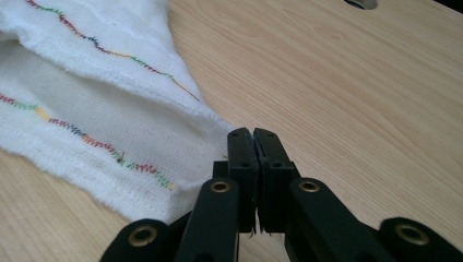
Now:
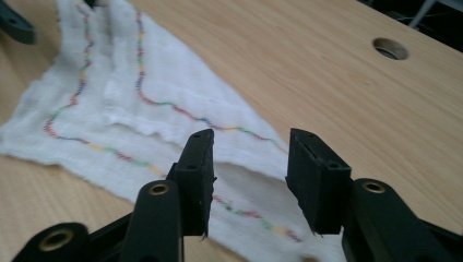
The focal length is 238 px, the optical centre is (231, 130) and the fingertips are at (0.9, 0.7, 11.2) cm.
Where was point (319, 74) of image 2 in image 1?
[282, 30]
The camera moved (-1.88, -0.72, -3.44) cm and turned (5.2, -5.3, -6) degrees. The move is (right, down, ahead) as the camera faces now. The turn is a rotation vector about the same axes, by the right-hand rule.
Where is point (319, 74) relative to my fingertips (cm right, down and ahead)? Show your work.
Match in image 1: (282, 30)
Lens distortion: small
With the camera's turn undone = (282, 30) rotated by (-5.2, 5.3, 6) degrees = (313, 59)
Parallax in y = 59 - 74 = -15 px
Pixels from centre = 59 - 130 = -71 px
Depth = (focal length * move down - pixels from centre * move ahead) / parallax = (238 * (-0.72) - (-71) * (-3.44)) / (-15) = (-171.36 - 244.24) / (-15) = -415.6 / (-15) = 27.7 cm
Right of the camera = (x - centre x) * depth / focal length = (319 - 231) * 27.7 / 238 = 10.2 cm
Down from the camera = (y - centre y) * depth / focal length = (74 - 130) * 27.7 / 238 = -6.5 cm
From the fingertips = (right, down, depth) - fingertips = (10.2, -6.5, 27.7) - (0.9, 0.7, 11.2) = (9.3, -7.2, 16.5) cm
Between the fingers? no
